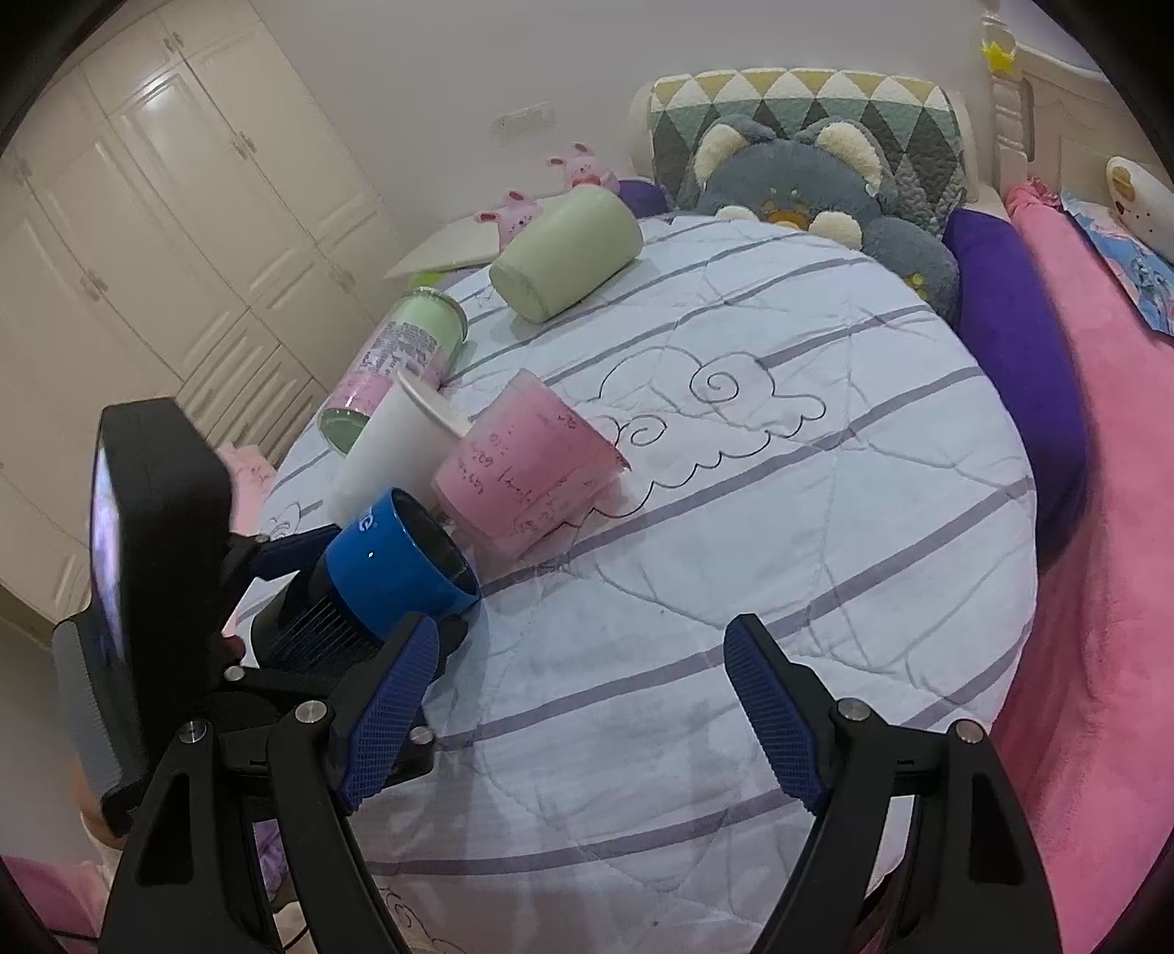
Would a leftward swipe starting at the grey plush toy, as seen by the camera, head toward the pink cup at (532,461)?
yes
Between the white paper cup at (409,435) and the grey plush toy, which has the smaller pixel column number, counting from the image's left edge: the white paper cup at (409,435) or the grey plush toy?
the white paper cup
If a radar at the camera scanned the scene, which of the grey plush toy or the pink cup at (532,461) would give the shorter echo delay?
the pink cup
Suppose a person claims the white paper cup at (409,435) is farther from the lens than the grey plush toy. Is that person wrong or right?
wrong
